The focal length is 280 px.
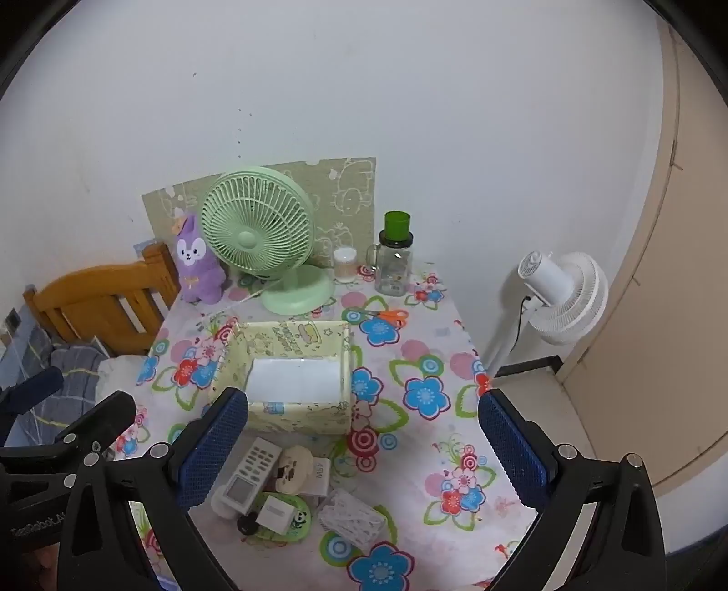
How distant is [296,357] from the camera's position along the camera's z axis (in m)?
0.48

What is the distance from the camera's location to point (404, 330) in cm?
53.7

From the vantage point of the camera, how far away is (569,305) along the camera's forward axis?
23.44 inches

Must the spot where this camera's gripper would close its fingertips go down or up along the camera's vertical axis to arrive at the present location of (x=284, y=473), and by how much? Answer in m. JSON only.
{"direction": "down", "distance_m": 0.195}

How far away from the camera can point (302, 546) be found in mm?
277

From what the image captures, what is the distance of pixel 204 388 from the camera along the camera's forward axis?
462mm

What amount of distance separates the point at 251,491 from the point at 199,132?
0.68 meters

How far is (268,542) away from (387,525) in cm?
17.1

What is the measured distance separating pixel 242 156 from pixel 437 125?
42.5 cm

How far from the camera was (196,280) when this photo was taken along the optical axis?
58.6 cm

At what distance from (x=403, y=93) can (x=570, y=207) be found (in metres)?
0.60

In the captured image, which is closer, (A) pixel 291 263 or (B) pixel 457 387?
(B) pixel 457 387

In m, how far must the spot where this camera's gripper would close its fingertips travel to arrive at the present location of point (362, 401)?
0.33

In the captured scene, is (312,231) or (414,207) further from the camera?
(414,207)

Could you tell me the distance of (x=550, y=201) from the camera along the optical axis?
62.5cm

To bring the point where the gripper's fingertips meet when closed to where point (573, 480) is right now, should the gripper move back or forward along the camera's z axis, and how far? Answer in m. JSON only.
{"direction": "back", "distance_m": 0.080}

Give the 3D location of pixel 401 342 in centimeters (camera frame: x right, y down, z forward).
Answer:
(7.5, 5.8, 51.8)

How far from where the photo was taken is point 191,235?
556mm

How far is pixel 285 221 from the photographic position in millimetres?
399

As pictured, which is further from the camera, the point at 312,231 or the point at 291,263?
the point at 291,263

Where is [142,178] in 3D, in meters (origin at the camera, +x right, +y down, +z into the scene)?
(-0.540, -0.328, 0.472)

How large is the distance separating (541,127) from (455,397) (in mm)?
668

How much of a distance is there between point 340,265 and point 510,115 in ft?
1.82

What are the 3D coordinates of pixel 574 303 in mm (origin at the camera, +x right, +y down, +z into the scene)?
(554, -19, 576)

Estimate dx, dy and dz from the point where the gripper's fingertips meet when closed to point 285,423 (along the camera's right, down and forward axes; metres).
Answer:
(-0.111, 0.125, 0.238)
